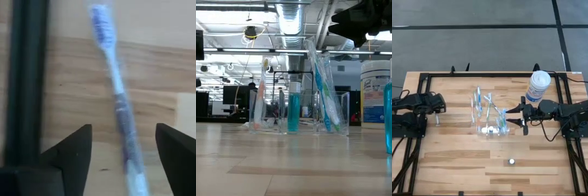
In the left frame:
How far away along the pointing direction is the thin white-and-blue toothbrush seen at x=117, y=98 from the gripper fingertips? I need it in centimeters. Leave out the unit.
3.5

